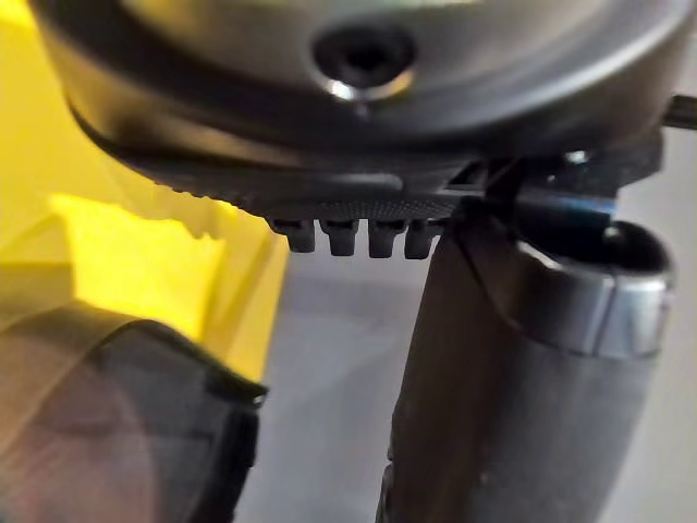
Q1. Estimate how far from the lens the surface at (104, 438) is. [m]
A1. 0.100

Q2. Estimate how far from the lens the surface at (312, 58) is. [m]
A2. 0.041

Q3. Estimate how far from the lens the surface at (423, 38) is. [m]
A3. 0.040

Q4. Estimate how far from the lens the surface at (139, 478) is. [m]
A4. 0.108

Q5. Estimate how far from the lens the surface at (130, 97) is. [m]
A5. 0.044

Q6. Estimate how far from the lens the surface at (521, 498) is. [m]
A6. 0.050

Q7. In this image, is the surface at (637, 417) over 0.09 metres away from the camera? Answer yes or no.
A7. no

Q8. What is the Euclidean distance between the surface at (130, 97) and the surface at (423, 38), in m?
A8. 0.040

